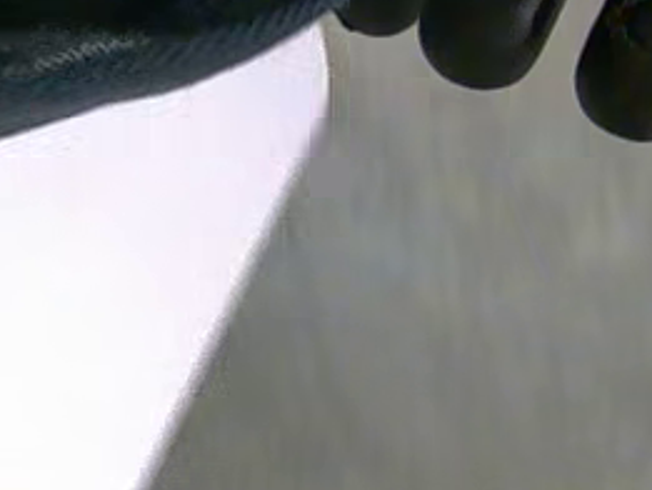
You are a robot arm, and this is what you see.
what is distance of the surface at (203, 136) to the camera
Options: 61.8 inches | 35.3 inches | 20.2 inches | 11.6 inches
20.2 inches
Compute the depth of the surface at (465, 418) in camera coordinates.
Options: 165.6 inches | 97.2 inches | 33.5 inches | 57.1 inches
33.5 inches
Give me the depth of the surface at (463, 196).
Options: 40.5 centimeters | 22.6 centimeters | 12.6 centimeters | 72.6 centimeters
72.6 centimeters
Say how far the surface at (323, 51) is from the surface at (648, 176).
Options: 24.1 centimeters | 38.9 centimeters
24.1 centimeters
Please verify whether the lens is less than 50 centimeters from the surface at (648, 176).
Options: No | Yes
No
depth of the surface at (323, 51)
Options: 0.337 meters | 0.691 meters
0.691 meters
